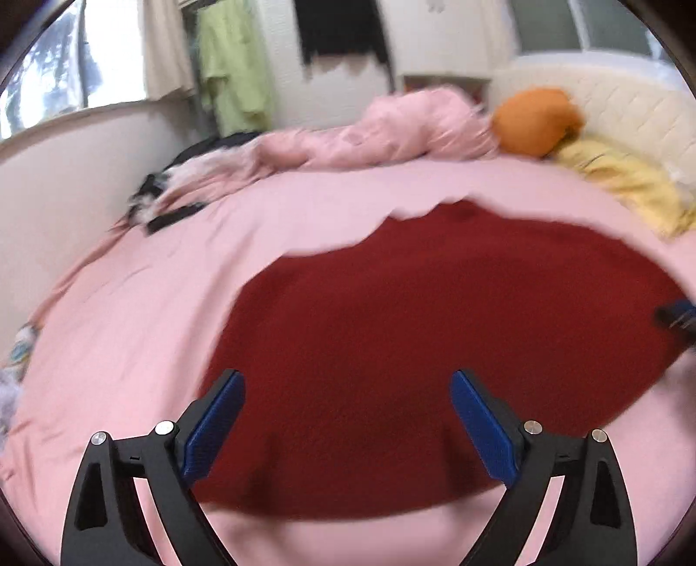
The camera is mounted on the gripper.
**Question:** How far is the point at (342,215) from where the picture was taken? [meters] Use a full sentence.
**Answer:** The depth of the point at (342,215) is 0.425 meters.

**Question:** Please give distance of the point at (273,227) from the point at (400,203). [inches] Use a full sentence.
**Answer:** The actual distance between the point at (273,227) and the point at (400,203) is close to 8.6 inches.

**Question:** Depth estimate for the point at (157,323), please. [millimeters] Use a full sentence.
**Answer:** From where the picture was taken, the point at (157,323) is about 281 millimeters away.

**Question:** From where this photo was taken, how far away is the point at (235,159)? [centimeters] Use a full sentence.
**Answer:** The camera is separated from the point at (235,159) by 77.4 centimeters.

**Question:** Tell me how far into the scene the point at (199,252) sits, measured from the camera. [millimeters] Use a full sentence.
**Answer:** From the lens, the point at (199,252) is about 412 millimeters away.

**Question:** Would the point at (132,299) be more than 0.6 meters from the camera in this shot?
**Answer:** Nope

